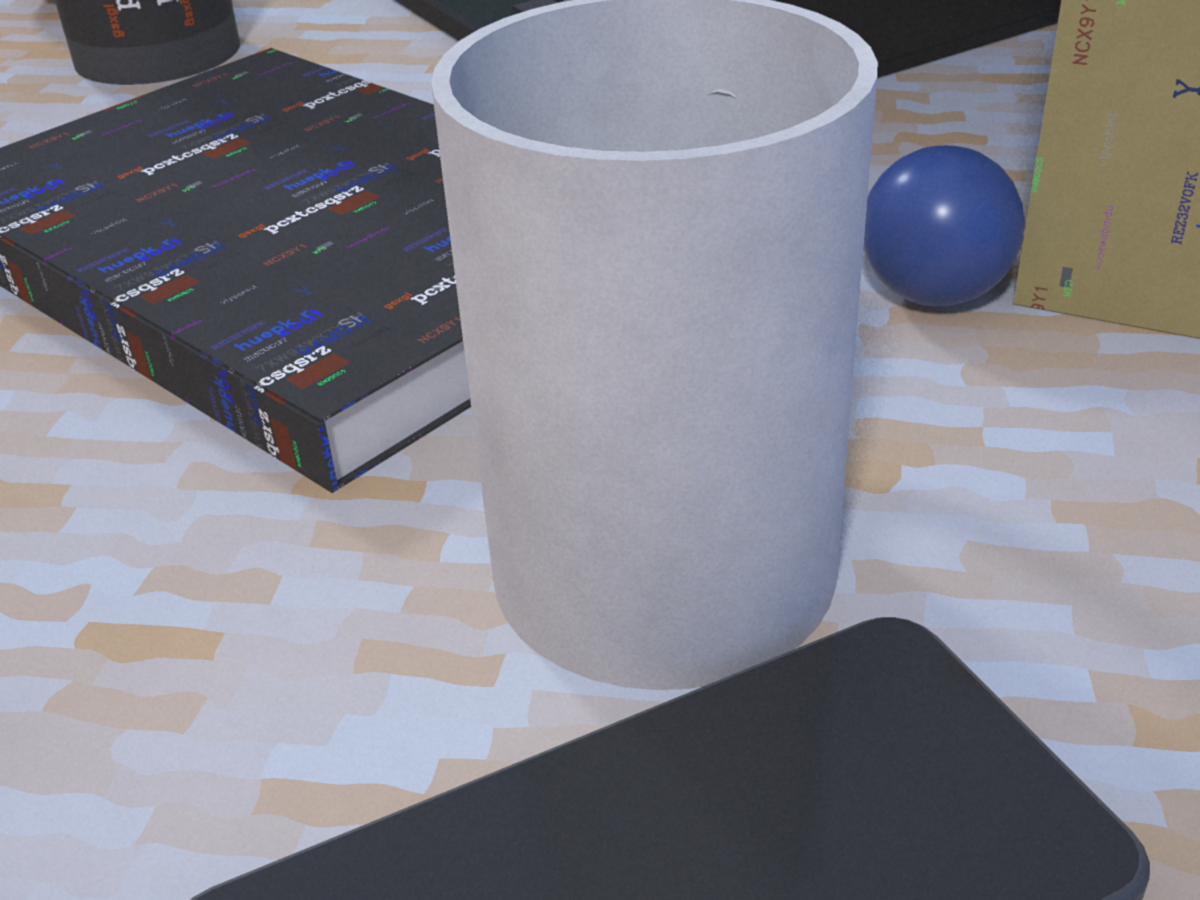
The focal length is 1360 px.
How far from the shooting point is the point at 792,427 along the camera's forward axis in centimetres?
23.6

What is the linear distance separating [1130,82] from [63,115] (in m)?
0.38

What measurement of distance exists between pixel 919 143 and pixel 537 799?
0.30 m

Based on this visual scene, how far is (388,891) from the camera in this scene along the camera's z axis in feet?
0.73

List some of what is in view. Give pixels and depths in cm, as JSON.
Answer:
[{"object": "mug", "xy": [659, 321], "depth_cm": 21.5}]

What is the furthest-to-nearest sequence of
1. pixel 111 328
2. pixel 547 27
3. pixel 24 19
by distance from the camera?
pixel 24 19 → pixel 111 328 → pixel 547 27

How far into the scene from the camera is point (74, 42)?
53.3cm

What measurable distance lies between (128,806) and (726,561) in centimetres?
11.8

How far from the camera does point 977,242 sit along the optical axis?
0.35m

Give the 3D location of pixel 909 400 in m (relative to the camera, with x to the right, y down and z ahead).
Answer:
(0.077, -0.012, 0.339)

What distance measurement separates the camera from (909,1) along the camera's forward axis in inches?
18.97

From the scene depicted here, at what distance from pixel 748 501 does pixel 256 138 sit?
0.857 ft

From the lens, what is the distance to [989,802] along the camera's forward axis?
0.756 feet

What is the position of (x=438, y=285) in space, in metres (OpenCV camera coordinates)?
(-0.042, -0.043, 0.354)

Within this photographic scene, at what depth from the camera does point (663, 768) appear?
0.785 ft

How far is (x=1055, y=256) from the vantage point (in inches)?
14.15

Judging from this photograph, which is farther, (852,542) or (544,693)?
(852,542)
